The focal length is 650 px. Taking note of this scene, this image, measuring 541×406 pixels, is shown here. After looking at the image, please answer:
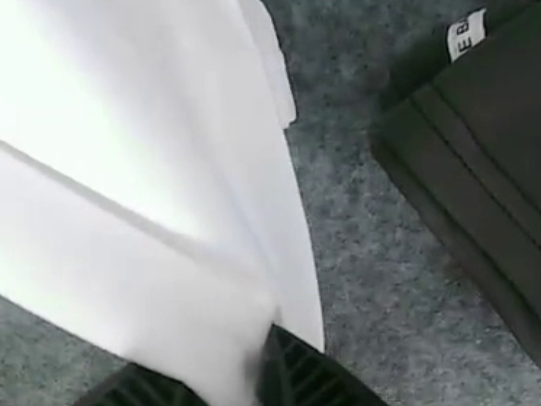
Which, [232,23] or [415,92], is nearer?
[232,23]

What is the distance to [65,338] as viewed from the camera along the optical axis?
0.223m

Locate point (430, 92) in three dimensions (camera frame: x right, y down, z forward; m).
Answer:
(0.040, -0.028, 0.164)

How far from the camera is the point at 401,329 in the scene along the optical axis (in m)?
0.216

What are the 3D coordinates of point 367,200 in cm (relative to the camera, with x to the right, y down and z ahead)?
(3.0, -0.1, 20.0)

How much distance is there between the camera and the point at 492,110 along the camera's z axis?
0.542 feet

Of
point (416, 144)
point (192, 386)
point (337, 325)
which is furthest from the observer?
point (337, 325)

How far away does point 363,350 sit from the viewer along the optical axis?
0.220m

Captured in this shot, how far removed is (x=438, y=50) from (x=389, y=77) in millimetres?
15

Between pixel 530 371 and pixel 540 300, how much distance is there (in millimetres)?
56

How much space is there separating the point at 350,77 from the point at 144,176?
3.22 inches

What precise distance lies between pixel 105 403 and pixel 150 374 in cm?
1.2

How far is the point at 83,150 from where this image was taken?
0.125m

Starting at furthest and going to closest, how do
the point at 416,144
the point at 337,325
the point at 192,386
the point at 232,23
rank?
the point at 337,325 → the point at 416,144 → the point at 232,23 → the point at 192,386

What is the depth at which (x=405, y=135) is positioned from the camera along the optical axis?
6.53 inches

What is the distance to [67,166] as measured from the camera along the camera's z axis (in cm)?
12.6

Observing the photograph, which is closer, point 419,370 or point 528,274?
point 528,274

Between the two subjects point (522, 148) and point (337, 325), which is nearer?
point (522, 148)

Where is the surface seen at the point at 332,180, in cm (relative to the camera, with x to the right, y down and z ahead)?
(1.9, -0.7, 19.8)

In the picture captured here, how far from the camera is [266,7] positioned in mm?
180

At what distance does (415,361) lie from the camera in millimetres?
221

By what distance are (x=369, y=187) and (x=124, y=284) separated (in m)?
0.095

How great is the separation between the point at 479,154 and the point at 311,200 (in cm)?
5.4
